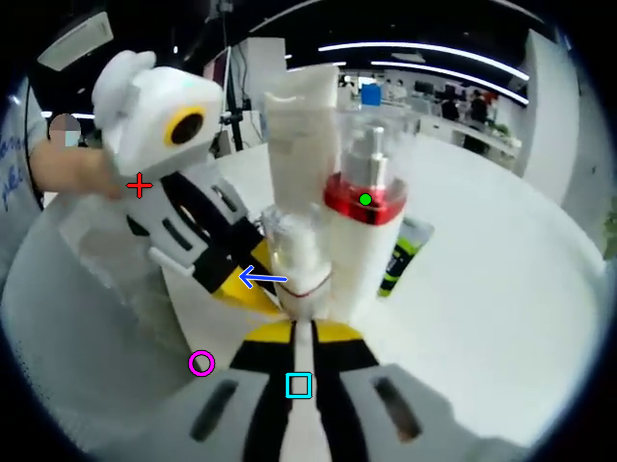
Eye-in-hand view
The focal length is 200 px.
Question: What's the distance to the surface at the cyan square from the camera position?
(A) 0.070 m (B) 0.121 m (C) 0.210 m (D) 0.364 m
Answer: (B)

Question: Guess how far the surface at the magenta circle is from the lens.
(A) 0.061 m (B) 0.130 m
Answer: (B)

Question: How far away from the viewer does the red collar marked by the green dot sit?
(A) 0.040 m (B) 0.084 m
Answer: (B)

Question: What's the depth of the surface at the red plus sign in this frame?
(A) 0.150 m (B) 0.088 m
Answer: (B)

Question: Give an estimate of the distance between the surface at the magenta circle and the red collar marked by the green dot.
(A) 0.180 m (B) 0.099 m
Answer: (A)

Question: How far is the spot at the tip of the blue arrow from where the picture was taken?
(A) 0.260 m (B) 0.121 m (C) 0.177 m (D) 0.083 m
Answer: (B)

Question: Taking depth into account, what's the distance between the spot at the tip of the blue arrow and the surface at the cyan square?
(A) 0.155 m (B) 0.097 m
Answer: (B)

